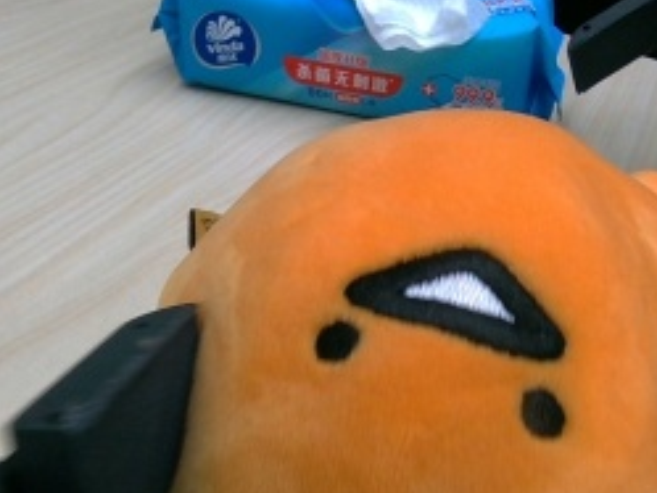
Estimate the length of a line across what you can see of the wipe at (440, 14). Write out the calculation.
Real span ≈ 5.9 cm
Opposite edges: (362, 14), (489, 14)
Apparent span = 489 - 362 = 127 px
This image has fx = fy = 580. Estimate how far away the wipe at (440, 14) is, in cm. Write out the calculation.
Depth = focal length · real span / apparent span = 580 · 5.9 / 127 = 26.9 cm
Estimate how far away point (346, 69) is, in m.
0.285
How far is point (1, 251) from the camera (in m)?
0.216
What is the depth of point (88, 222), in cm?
23.2
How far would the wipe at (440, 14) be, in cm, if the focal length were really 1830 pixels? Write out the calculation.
Depth = focal length · real span / apparent span = 1830 · 5.9 / 127 = 85.0 cm
